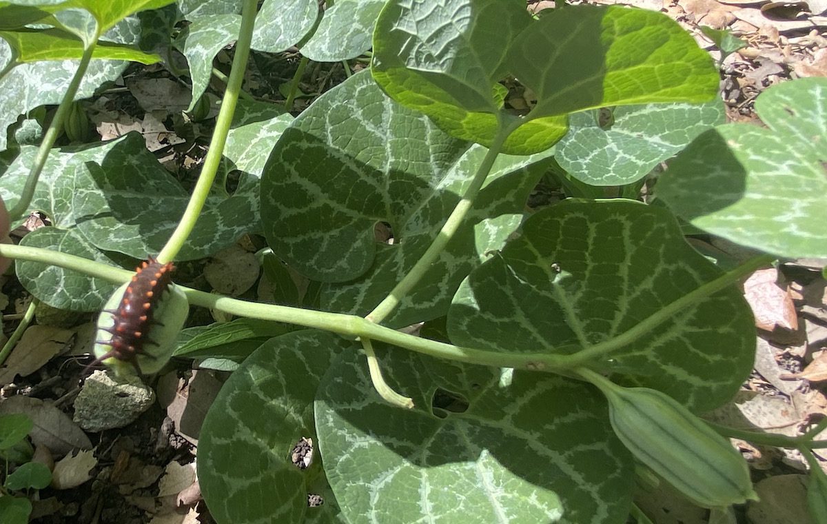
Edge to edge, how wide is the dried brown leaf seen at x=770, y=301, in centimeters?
1.4 centimeters
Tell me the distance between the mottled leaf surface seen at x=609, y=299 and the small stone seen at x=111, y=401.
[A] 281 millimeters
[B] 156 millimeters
[B]
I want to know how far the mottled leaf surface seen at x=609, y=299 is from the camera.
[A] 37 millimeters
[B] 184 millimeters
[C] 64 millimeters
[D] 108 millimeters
[B]
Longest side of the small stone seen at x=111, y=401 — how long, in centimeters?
2.5 centimeters
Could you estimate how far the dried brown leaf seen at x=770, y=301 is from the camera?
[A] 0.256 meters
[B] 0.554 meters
[A]
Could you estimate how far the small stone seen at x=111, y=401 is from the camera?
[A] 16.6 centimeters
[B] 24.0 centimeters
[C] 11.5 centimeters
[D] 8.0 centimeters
[B]
